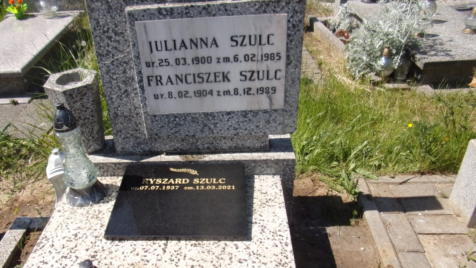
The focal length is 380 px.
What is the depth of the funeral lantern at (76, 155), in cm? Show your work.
Edges: (56, 105), (97, 202)
Physical size ≈ 35.8 cm
Size in the image = sqrt((97 - 56)^2 + (202 - 105)^2) = 105 px
Distance from the camera = focal length * physical size / size in the image = 380 * 35.8 / 105 = 129.6 cm
